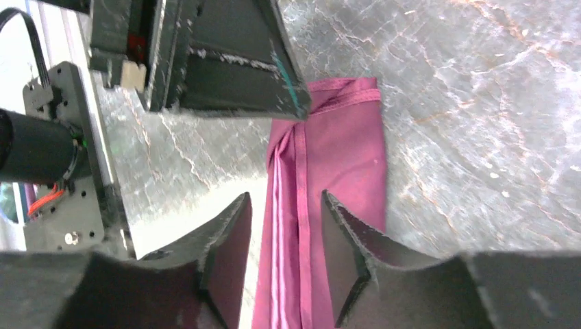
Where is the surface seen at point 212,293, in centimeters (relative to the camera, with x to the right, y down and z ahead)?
(-1.8, 3.0, 6.9)

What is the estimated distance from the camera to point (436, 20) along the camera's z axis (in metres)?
0.221

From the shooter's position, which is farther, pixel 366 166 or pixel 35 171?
pixel 35 171

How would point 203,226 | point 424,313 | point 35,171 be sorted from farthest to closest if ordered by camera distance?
point 35,171 → point 203,226 → point 424,313

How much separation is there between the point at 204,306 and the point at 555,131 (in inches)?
9.29

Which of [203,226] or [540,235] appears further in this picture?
[540,235]

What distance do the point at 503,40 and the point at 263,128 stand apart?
0.611ft

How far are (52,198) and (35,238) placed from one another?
48mm

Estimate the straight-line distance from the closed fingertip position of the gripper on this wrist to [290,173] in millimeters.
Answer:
69

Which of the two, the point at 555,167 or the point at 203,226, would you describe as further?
the point at 555,167

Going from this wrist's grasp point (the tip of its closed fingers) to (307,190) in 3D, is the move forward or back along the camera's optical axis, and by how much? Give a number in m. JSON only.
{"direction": "forward", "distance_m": 0.068}

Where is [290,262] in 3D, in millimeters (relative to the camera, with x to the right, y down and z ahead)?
(1, 68, 208)

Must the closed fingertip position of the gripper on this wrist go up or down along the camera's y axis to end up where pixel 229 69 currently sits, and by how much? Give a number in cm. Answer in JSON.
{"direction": "up", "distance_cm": 5.7}

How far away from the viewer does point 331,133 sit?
22.1 cm

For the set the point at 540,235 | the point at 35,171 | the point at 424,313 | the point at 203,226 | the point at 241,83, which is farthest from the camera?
the point at 35,171

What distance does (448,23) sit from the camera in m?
0.218

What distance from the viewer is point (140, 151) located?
11.05 inches

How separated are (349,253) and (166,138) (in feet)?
0.787

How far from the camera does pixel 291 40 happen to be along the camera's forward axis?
252mm

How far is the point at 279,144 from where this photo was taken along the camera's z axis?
218mm

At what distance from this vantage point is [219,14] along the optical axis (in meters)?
0.115

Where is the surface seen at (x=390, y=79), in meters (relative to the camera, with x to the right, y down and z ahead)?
(0.077, -0.065, 0.225)

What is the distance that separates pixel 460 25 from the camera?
8.49 inches

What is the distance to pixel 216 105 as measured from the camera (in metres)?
0.125

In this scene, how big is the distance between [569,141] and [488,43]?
8.3cm

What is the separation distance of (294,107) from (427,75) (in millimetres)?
124

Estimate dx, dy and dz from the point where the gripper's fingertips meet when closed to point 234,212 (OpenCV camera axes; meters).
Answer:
(-0.019, 0.001, -0.036)
